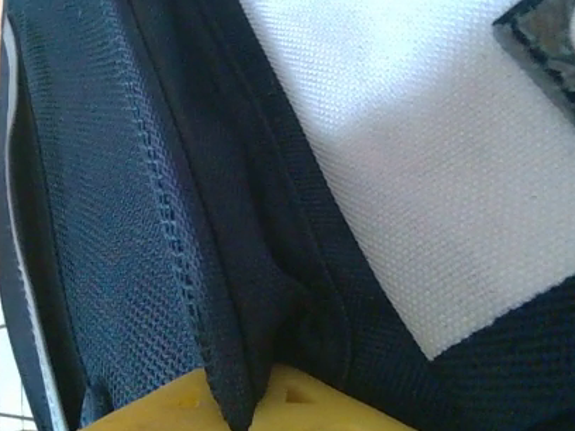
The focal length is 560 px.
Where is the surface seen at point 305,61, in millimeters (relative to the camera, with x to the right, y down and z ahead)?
(3, -28, 100)

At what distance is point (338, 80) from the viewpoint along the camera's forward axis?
9.5 cm

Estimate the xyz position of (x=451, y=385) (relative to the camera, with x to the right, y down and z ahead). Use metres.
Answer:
(0.024, 0.025, 0.086)

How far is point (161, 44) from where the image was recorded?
10.5cm

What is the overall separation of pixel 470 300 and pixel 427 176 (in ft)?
0.062

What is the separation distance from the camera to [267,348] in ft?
0.277

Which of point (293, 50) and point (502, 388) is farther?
point (293, 50)

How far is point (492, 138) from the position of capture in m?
0.080

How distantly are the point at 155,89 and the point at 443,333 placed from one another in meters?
0.062

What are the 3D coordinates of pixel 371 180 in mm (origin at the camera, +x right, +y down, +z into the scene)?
(13, -6, 93)

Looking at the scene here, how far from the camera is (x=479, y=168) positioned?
8.1 cm

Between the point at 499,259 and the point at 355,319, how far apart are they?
0.081 feet

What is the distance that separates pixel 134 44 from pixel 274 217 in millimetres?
42

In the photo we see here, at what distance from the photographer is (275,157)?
103 mm

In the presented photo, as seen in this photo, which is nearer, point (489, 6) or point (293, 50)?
point (489, 6)

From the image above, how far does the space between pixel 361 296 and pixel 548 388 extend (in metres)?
0.029

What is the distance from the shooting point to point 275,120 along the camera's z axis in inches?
4.12

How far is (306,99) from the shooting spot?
0.329 feet

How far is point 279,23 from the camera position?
0.341ft

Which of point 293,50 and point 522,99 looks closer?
point 522,99
